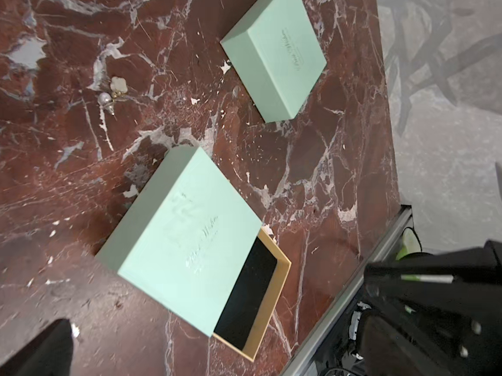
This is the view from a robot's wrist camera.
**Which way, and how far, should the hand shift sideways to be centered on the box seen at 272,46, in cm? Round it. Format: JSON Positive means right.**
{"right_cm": 5}

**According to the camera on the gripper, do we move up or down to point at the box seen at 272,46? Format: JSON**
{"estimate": "up"}

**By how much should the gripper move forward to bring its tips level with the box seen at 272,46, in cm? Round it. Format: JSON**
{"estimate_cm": 22}

